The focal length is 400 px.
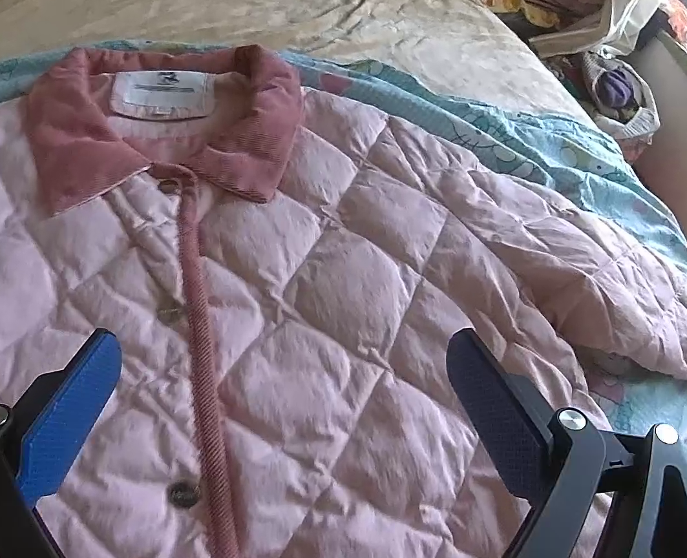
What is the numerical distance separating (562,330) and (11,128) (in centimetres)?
45.1

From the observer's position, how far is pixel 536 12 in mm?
1193

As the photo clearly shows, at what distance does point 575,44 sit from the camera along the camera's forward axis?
116.4 centimetres

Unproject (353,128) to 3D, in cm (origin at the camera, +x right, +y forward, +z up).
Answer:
(1.1, 31.7, 12.4)

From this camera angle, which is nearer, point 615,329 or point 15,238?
point 15,238

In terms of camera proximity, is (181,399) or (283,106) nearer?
(181,399)

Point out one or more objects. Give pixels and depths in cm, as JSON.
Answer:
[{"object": "pink quilted jacket", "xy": [281, 278], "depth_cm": 23.6}, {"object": "darker pink corduroy collar", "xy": [255, 139], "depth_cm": 27.3}, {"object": "light blue cartoon-print sheet", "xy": [527, 131], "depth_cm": 44.8}]

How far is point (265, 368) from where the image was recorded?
0.204 metres

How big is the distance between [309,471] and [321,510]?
0.021 meters

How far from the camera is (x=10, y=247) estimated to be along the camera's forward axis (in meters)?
0.184

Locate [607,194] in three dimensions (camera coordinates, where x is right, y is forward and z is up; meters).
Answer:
(0.352, 0.431, 0.094)

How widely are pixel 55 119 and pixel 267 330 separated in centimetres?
22.2

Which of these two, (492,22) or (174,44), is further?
(492,22)

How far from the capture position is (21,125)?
214mm

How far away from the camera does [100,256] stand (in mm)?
205

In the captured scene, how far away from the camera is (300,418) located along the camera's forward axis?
7.59 inches

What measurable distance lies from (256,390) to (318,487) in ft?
0.197

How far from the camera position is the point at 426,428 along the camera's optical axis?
8.05 inches
